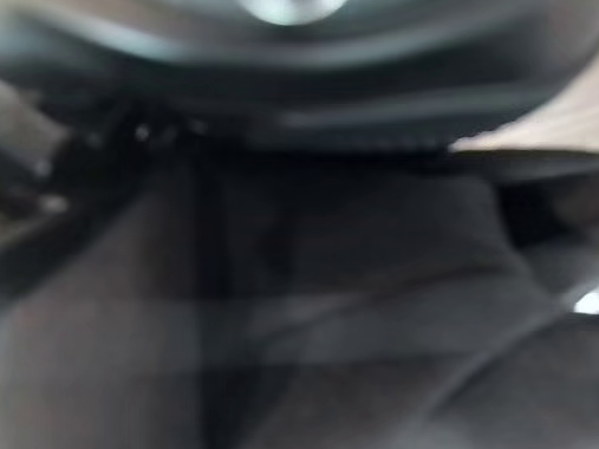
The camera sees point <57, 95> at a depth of 2.7 inches.
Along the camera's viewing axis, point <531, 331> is 2.9 inches out.
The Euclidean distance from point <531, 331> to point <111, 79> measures 3.8 inches.
